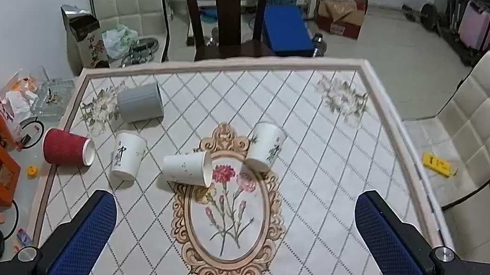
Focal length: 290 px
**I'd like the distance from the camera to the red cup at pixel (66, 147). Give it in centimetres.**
55.6 centimetres.

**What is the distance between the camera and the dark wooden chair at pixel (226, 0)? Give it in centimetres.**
131.0 centimetres.

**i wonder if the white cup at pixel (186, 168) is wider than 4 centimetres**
Yes.

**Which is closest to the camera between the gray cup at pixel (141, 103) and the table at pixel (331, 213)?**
The table.

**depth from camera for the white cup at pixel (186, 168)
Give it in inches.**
21.1 inches.

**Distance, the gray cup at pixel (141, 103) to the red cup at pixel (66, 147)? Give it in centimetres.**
20.4 centimetres.

